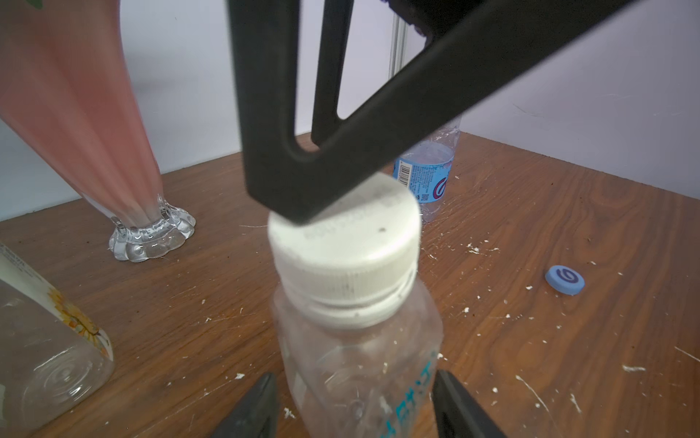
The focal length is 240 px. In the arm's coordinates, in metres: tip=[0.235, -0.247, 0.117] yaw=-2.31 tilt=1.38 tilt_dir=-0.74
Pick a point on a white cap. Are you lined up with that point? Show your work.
White cap: pixel (344, 246)
Going straight down, the gripper lands at: (350, 378)
Error right in the image ≈ -0.002 m
Error up in the image ≈ 0.002 m
Image right, in the arm's axes = (cos(yaw), sin(yaw)) = (cos(-2.31), sin(-2.31)) = (-0.674, -0.739)
Image up, in the arm's axes = (-sin(yaw), cos(yaw)) = (0.739, -0.674)
Move = error right × image right + error up × image up = -0.002 × (-0.674, -0.739) + 0.002 × (0.739, -0.674) = (0.003, 0.000) m
New position = tip + move = (0.235, -0.247) + (0.003, 0.000) = (0.238, -0.247) m
Length of the move = √(0.003² + 0.000²) = 0.003 m
Lined up (within 0.02 m)? 0.003 < 0.02, so yes
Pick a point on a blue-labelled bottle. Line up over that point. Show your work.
Blue-labelled bottle: pixel (428, 174)
Going straight down, the gripper lands at: (350, 378)
Error right in the image ≈ 0.095 m
Error up in the image ≈ 0.233 m
Image right, in the arm's axes = (cos(yaw), sin(yaw)) = (cos(-2.31), sin(-2.31)) = (-0.674, -0.739)
Image up, in the arm's axes = (-sin(yaw), cos(yaw)) = (0.739, -0.674)
Move = error right × image right + error up × image up = 0.095 × (-0.674, -0.739) + 0.233 × (0.739, -0.674) = (0.108, -0.227) m
New position = tip + move = (0.235, -0.247) + (0.108, -0.227) = (0.343, -0.474) m
Length of the move = √(0.108² + (-0.227)²) = 0.251 m
Lined up to begin with (within 0.02 m)? 0.251 ≥ 0.02, so no
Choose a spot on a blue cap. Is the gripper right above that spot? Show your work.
Blue cap: pixel (564, 279)
Going straight down, the gripper lands at: (350, 378)
Error right in the image ≈ 0.230 m
Error up in the image ≈ 0.138 m
Image right, in the arm's axes = (cos(yaw), sin(yaw)) = (cos(-2.31), sin(-2.31)) = (-0.674, -0.739)
Image up, in the arm's axes = (-sin(yaw), cos(yaw)) = (0.739, -0.674)
Move = error right × image right + error up × image up = 0.230 × (-0.674, -0.739) + 0.138 × (0.739, -0.674) = (-0.053, -0.263) m
New position = tip + move = (0.235, -0.247) + (-0.053, -0.263) = (0.182, -0.510) m
Length of the move = √((-0.053)² + (-0.263)²) = 0.268 m
Lined up (within 0.02 m)? 0.268 ≥ 0.02, so no
